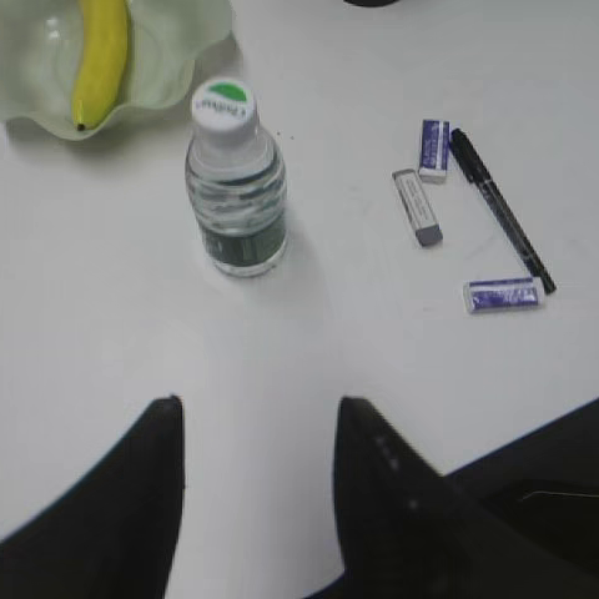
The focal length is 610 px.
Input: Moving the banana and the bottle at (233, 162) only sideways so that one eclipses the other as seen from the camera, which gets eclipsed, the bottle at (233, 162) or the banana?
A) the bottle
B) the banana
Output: B
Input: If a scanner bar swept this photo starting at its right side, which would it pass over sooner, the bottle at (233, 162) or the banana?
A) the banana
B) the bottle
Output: B
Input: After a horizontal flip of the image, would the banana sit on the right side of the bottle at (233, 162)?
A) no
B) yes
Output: B
